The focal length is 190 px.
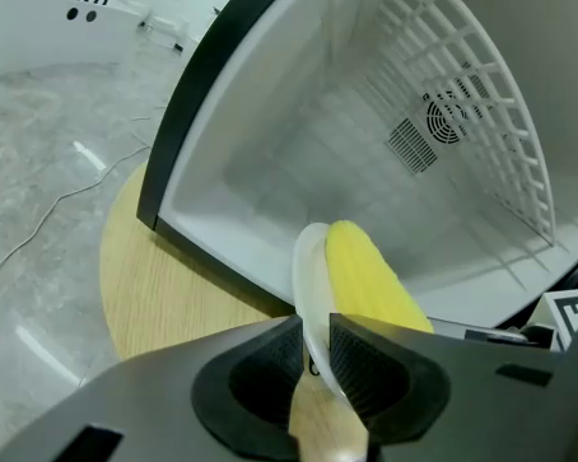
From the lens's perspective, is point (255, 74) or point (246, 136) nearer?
point (255, 74)

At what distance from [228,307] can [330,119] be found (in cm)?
28.3

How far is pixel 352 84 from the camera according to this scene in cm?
22.4

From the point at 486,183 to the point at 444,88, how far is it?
0.201m

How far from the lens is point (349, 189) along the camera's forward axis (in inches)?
12.36

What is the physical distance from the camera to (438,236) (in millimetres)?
312

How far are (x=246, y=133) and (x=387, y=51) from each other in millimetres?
235

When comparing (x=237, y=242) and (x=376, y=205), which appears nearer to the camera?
(x=237, y=242)

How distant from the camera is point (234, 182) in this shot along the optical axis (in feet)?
0.680

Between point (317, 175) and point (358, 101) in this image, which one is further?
point (317, 175)

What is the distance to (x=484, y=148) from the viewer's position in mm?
165

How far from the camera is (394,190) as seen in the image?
0.981 ft

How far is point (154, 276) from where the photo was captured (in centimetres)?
15.6

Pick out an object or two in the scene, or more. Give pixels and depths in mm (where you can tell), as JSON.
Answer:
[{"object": "round fan vent", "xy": [444, 116], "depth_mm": 200}, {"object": "white wire shelf", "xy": [478, 65]}]

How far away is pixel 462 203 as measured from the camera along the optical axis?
273 millimetres

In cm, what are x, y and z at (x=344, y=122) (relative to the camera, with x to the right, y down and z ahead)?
(8.1, -16.4, 25.7)

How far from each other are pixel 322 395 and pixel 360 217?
282 millimetres

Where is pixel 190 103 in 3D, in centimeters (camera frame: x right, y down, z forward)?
(-5.7, -7.0, 9.1)
